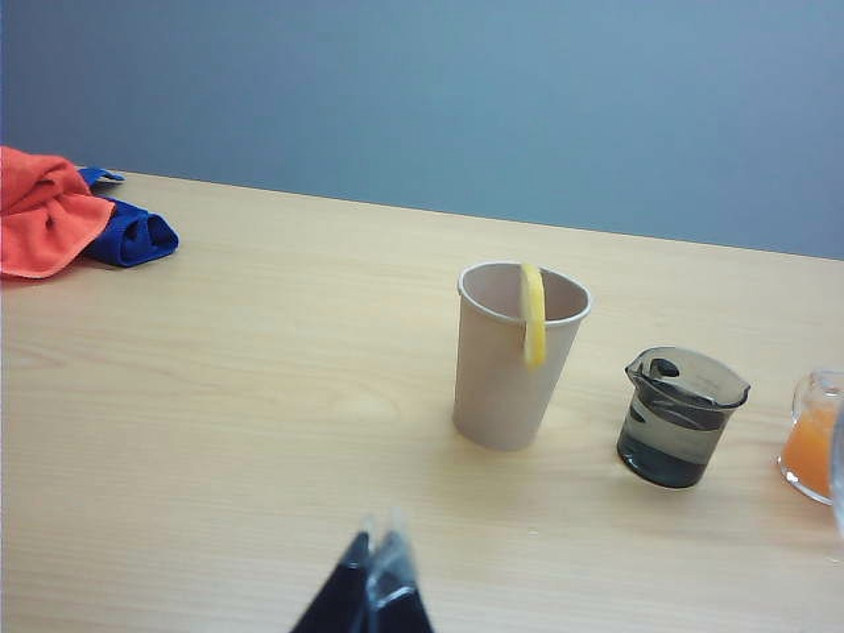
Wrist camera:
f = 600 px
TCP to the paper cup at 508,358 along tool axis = 0.193 meters
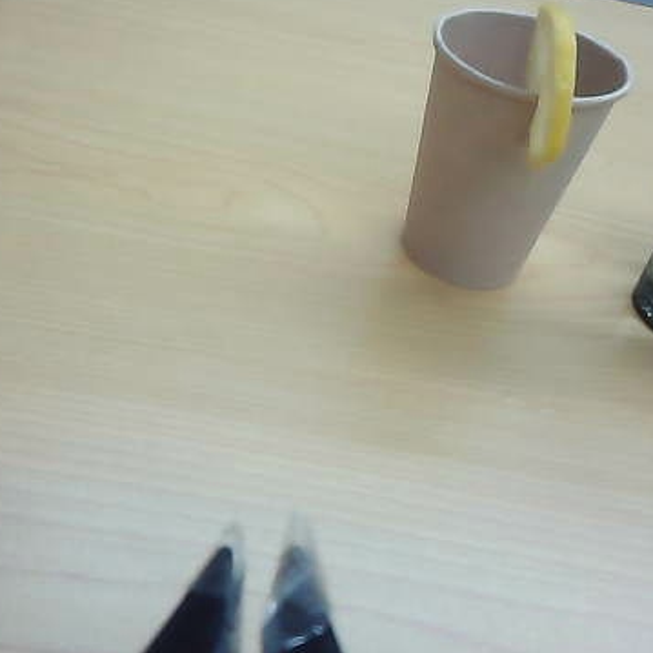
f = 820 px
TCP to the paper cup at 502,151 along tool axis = 0.202 meters
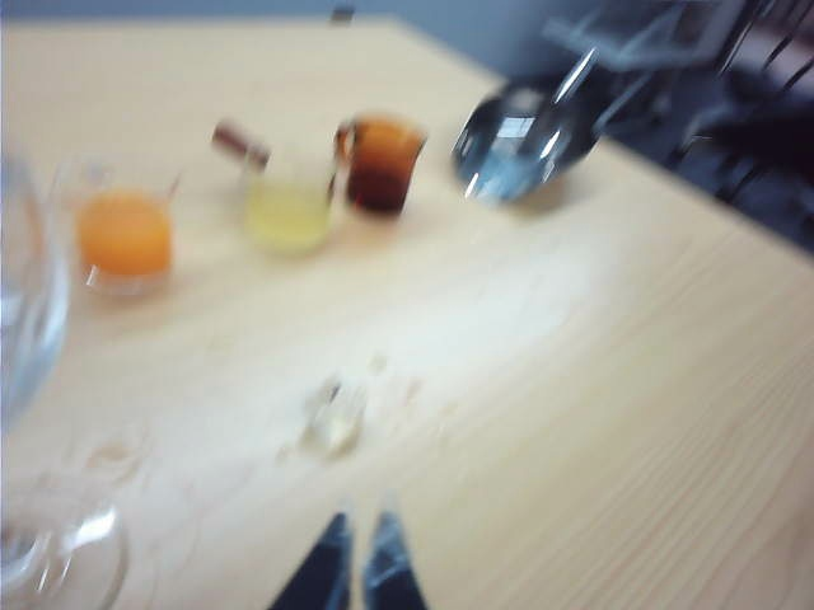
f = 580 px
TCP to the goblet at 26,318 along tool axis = 0.042 meters
